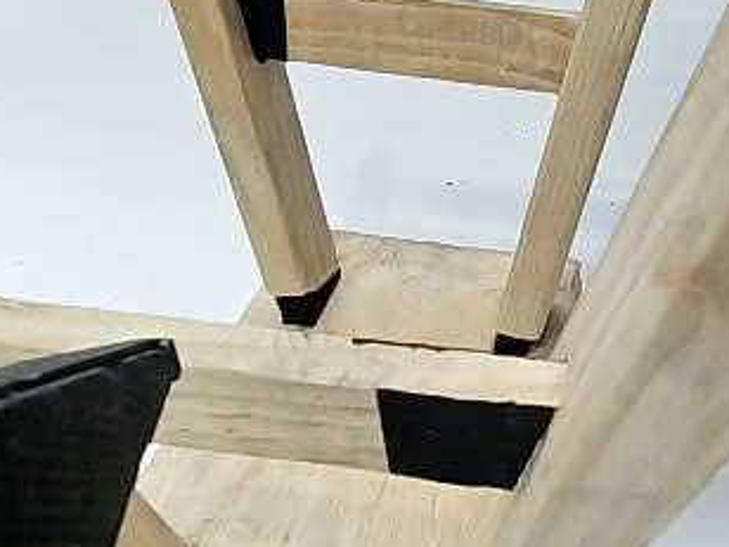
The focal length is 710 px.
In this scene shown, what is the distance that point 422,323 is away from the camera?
0.272 m

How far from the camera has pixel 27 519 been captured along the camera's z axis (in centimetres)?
8.0

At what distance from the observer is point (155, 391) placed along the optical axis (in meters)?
0.105

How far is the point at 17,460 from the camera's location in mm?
78

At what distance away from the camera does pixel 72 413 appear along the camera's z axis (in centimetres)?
8.7

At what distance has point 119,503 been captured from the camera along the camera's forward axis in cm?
9.8

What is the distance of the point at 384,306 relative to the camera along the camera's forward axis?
0.932ft
